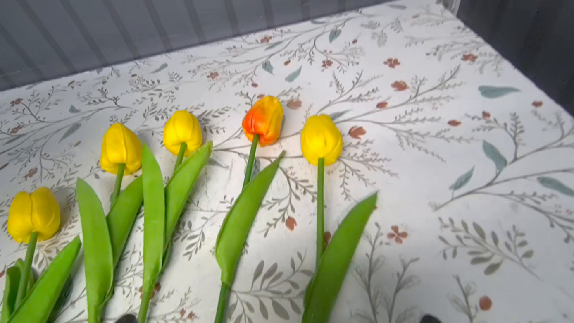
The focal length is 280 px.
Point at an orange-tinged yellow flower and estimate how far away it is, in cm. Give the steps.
Position in the image: (263, 117)
Edge pixels: (248, 111), (280, 127)
Span in pixels = √((280 − 248)² + (127 − 111)²) = 36 px
Physical span ≈ 3.0 cm
Depth = focal length × physical span / span in pixels = 280 × 3.0 / 36 = 23.3 cm
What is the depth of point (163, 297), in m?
0.186
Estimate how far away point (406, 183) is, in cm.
20.4
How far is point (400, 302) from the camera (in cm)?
16.1
